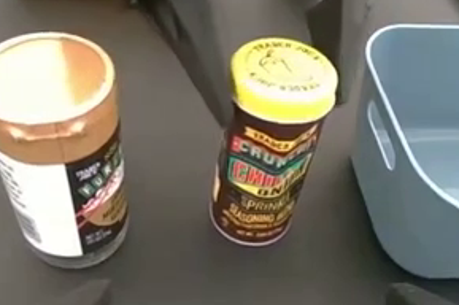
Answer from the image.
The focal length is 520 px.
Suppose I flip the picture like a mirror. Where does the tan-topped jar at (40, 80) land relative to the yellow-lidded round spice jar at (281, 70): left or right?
right
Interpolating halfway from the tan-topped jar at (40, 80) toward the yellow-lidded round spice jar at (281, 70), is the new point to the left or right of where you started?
right
